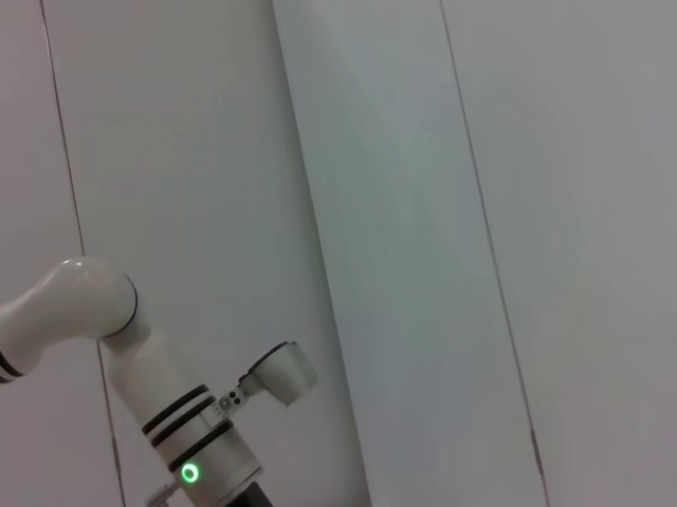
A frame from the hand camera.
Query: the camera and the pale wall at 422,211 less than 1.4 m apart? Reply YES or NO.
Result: YES
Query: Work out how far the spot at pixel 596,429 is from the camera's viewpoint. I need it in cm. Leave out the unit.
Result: 65.0
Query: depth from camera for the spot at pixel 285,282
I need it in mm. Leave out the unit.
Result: 1065
